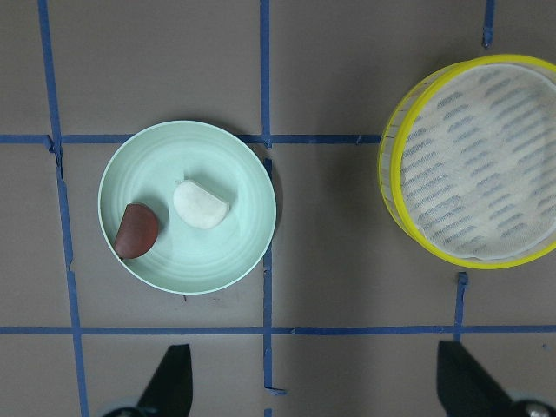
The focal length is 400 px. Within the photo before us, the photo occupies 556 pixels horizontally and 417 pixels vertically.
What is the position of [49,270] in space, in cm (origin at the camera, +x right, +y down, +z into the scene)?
(-29.1, 7.9, 50.2)

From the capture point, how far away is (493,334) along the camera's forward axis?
0.520 m

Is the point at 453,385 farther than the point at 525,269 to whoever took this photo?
No

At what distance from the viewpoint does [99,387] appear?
0.536m

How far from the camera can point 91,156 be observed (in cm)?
47.4

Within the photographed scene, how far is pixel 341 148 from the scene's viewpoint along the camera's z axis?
0.474 m

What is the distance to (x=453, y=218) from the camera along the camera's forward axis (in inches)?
17.44

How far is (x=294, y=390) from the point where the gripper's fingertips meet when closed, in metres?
0.420

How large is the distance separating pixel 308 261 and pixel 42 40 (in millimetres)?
400

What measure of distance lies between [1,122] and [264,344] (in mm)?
416

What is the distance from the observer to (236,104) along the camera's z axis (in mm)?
463

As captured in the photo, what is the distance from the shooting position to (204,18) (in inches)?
17.54

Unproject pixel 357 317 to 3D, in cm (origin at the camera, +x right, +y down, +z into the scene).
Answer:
(9.7, 14.1, 51.6)

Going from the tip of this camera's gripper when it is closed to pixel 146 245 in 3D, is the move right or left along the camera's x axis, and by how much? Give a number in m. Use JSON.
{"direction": "left", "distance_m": 0.166}

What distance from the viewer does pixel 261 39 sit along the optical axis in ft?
1.475

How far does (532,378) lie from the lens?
53.3 cm

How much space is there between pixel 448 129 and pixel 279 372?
366 millimetres

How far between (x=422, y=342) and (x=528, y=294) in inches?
5.77

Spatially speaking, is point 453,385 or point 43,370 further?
point 43,370

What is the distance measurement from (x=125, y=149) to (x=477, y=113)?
385mm

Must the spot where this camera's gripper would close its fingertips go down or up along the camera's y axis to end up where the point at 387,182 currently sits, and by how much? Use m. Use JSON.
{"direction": "up", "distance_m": 0.085}

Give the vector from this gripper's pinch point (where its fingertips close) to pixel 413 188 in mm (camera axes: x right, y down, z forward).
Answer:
(132, -79, 276)

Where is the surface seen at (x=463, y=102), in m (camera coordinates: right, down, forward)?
(0.189, -0.109, 0.418)

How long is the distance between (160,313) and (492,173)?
1.407ft
